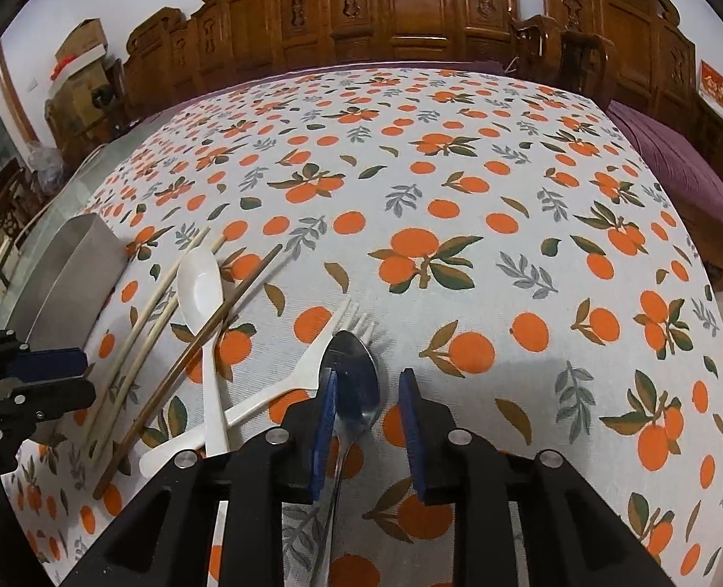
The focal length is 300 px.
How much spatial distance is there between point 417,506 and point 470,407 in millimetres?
48

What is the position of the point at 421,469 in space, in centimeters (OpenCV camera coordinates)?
(1.6, 4.6, 6.9)

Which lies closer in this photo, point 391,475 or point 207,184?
point 391,475

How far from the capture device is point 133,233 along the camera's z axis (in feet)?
0.793

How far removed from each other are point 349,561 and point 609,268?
0.697ft

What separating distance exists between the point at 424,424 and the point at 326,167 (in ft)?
0.704

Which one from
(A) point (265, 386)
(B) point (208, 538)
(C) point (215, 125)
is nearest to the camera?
(B) point (208, 538)

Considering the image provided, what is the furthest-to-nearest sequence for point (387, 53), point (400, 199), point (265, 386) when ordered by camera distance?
point (387, 53), point (400, 199), point (265, 386)

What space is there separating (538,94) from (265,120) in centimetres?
39.3

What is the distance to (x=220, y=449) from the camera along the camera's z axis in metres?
0.114

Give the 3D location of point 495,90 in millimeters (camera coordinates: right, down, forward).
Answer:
(184, -287, 325)

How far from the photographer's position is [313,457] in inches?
2.76

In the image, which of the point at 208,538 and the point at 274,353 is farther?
the point at 274,353

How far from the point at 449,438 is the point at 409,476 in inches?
1.75

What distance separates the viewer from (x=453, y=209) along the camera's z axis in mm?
187

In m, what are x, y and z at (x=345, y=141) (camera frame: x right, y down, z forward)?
(-0.016, -0.143, 0.261)

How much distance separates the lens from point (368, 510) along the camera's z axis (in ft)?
0.324

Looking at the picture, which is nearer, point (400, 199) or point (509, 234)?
point (509, 234)

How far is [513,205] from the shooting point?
0.183 metres

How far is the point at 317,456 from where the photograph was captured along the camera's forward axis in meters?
0.071

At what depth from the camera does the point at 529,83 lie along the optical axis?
1.167 feet

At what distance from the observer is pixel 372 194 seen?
0.205m

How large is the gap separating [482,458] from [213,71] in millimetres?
1646
